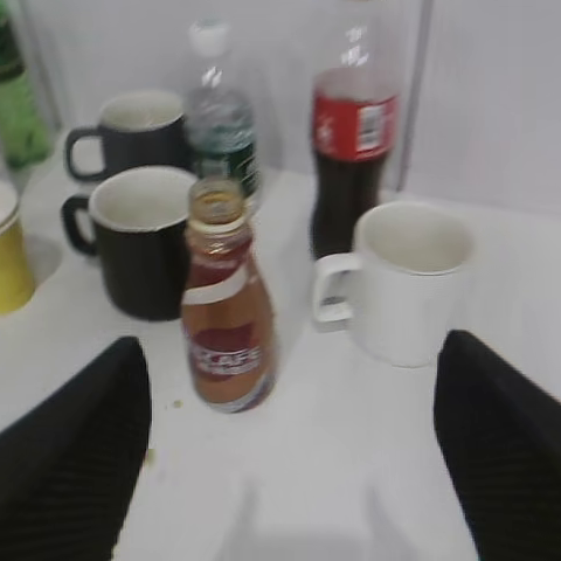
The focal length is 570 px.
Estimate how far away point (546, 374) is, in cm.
37.8
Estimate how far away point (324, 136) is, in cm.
39.2
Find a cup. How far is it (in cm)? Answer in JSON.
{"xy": [410, 256], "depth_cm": 39.1}
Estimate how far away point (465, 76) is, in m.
0.47
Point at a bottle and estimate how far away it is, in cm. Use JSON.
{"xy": [226, 306], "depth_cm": 29.6}
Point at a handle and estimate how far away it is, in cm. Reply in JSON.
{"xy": [76, 205], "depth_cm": 43.2}
